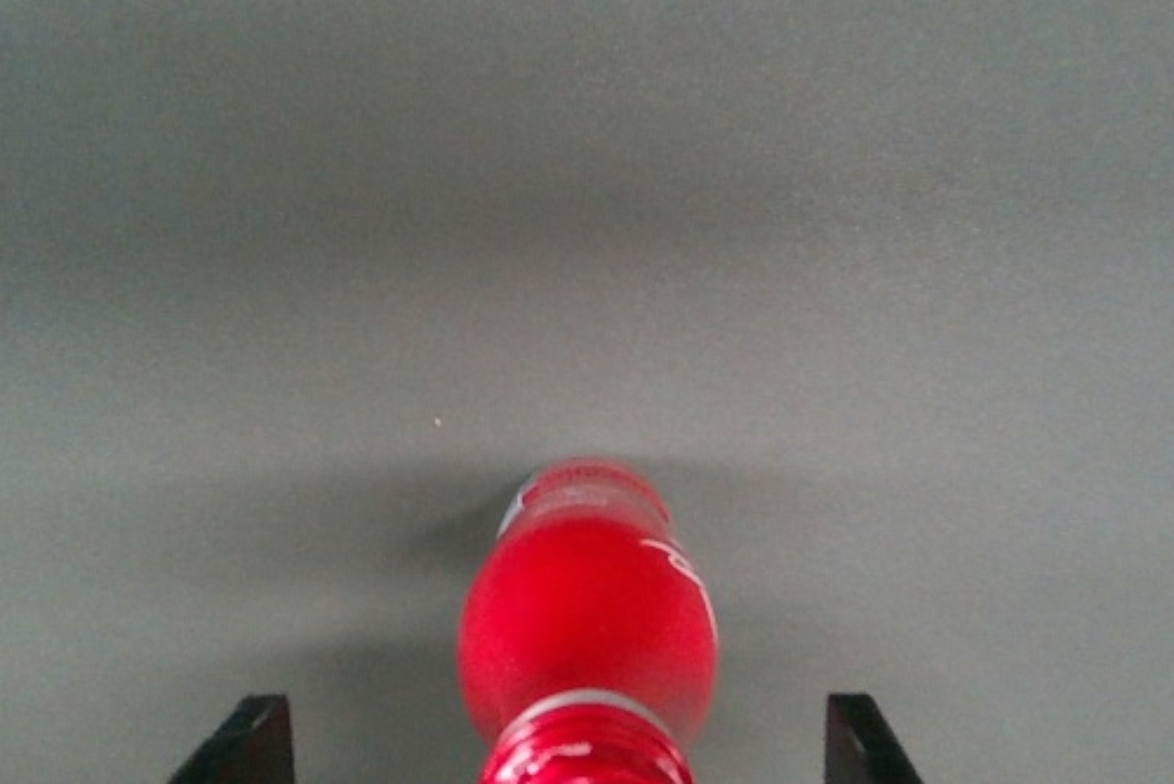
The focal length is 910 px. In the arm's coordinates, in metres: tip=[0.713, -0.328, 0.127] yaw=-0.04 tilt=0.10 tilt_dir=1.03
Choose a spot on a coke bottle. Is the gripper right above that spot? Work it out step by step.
Coke bottle: at (584, 669)
Going straight down, the gripper lands at: (549, 710)
Offset right in the picture ≈ 0.006 m
Offset up in the picture ≈ 0.010 m
Picture right, in the arm's axes = (cos(yaw), sin(yaw)) = (cos(-0.04), sin(-0.04)) = (0.999, -0.040)
Picture up, in the arm's axes = (-sin(yaw), cos(yaw)) = (0.040, 0.999)
Move = offset right × picture right + offset up × picture up = 0.006 × (0.999, -0.040) + 0.010 × (0.040, 0.999) = (0.006, 0.010) m
New position = tip + move = (0.713, -0.328) + (0.006, 0.010) = (0.719, -0.318) m
Distance to move = √(0.006² + 0.010²) = 0.012 m
Lined up (within 0.02 m)? 0.012 < 0.02, so yes
